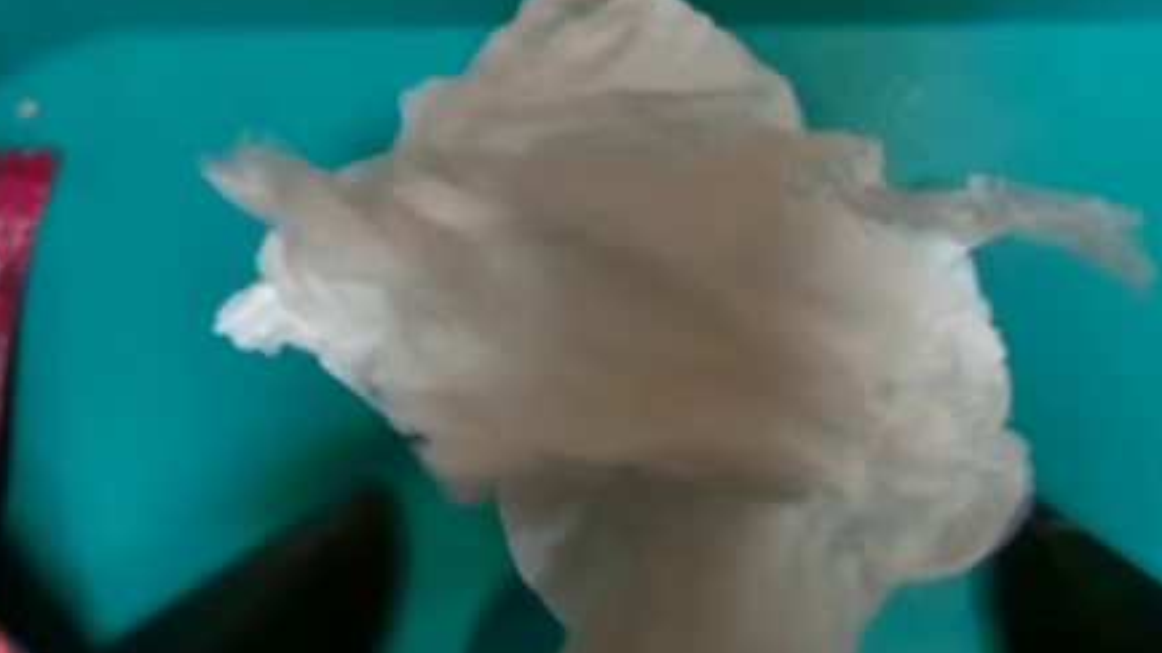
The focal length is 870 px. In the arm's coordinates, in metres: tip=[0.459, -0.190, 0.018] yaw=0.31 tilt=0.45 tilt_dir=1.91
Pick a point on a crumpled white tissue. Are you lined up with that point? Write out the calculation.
Crumpled white tissue: pixel (638, 335)
Going straight down, the gripper lands at: (687, 524)
Error right in the image ≈ -0.005 m
Error up in the image ≈ 0.021 m
Image right, in the arm's axes = (cos(yaw), sin(yaw)) = (cos(0.31), sin(0.31)) = (0.952, 0.305)
Image up, in the arm's axes = (-sin(yaw), cos(yaw)) = (-0.305, 0.952)
Move = error right × image right + error up × image up = -0.005 × (0.952, 0.305) + 0.021 × (-0.305, 0.952) = (-0.011, 0.018) m
Target = tip + move = (0.459, -0.190) + (-0.011, 0.018) = (0.448, -0.172) m
Distance to move = √((-0.011)² + 0.018²) = 0.021 m
Lined up (within 0.02 m)? 0.021 ≥ 0.02, so no
